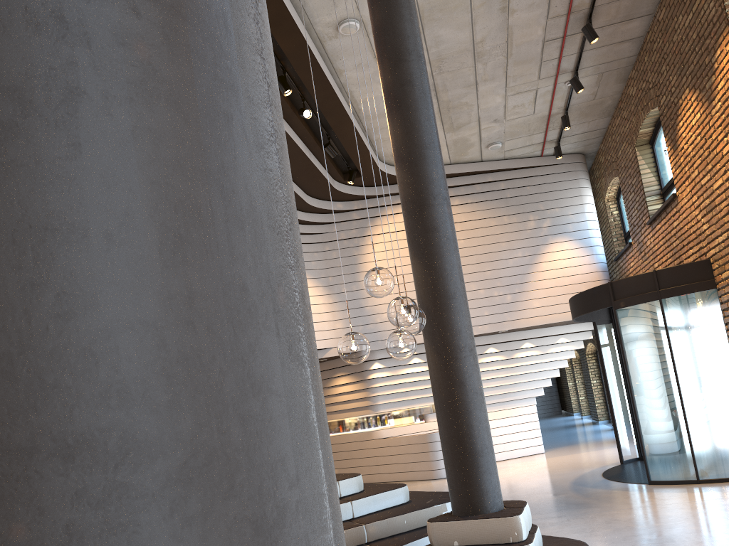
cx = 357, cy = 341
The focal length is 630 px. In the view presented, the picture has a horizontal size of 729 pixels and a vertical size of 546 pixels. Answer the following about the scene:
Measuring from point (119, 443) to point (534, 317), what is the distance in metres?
12.9

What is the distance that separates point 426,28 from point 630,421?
7.15 metres

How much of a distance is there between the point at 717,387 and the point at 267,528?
8816 mm

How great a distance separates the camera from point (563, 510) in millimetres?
7547

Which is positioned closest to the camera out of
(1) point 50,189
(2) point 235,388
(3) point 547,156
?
(1) point 50,189

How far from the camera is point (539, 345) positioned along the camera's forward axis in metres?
13.7

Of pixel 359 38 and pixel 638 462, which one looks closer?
pixel 359 38

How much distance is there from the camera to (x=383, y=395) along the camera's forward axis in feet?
43.1

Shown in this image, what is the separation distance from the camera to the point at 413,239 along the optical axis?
185 inches

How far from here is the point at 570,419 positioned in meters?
24.3

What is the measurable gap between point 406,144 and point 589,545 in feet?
13.1

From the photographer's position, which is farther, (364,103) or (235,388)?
(364,103)

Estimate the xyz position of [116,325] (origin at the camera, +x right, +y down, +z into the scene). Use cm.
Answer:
(-10, -1, 25)

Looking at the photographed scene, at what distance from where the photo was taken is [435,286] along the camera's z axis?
460 cm

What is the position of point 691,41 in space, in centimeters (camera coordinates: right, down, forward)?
(389, -349, 731)

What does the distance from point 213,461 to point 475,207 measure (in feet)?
43.1

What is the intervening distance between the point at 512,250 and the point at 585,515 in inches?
270

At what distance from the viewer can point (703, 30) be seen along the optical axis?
6.94 meters

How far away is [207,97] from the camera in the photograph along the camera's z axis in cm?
31

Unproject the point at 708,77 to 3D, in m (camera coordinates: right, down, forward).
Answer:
(3.95, -2.96, 7.05)

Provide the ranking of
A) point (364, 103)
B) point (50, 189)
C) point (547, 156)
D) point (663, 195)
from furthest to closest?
1. point (547, 156)
2. point (663, 195)
3. point (364, 103)
4. point (50, 189)

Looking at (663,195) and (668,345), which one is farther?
(663,195)

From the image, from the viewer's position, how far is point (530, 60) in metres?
9.02
